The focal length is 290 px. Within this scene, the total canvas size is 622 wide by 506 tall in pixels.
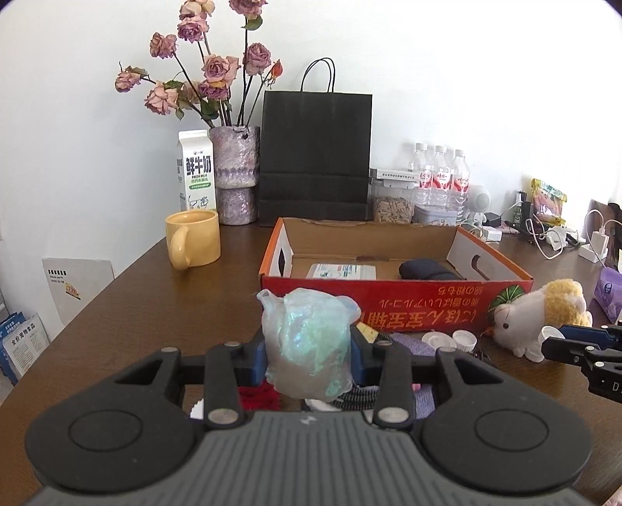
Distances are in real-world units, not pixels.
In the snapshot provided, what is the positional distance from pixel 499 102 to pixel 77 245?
150.9 centimetres

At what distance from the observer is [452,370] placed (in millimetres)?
79

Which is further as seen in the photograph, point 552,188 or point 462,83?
point 552,188

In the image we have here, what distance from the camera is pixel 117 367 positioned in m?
0.23

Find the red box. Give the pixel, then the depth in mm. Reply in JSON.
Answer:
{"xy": [396, 299], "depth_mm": 281}

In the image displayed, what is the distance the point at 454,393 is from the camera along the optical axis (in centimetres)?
6.6

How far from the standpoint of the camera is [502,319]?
263 mm

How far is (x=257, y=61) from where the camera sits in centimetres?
48.2

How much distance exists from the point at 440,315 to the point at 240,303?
0.24 m

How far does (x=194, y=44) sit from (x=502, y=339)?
3.070 ft

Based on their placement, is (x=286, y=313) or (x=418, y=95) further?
(x=418, y=95)

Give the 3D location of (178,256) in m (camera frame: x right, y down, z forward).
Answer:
(-0.192, -0.005, 0.398)

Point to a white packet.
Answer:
(342, 271)

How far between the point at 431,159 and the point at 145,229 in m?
0.87

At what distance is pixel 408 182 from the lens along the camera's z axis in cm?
63.0

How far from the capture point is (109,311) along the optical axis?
317 millimetres

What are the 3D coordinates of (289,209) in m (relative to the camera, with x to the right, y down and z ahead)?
(-0.047, -0.118, 0.676)

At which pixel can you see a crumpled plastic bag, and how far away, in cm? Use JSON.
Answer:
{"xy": [308, 346], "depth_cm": 12.0}

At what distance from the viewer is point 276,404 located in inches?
7.85

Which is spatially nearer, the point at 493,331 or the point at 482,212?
the point at 493,331
